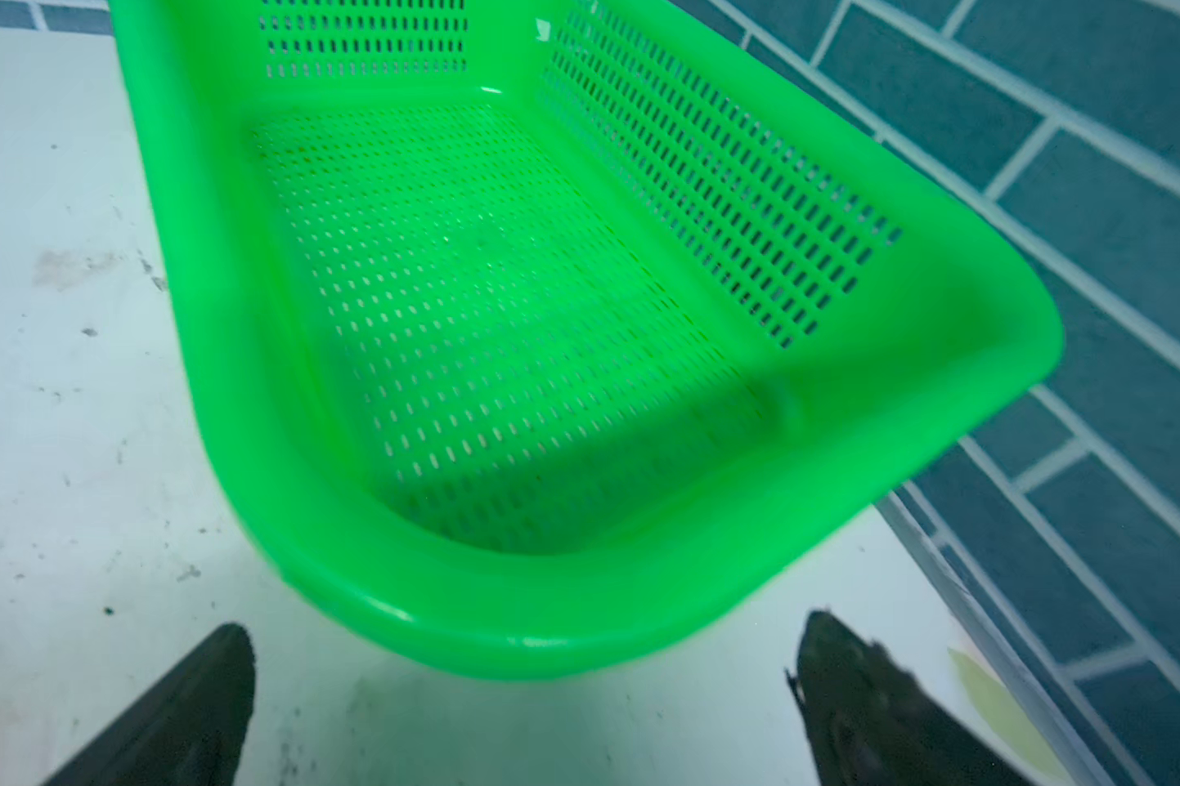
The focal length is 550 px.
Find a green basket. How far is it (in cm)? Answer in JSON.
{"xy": [481, 631], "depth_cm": 7.9}
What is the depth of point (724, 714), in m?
0.169
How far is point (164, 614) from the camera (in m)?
0.156
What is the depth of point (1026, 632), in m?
0.257
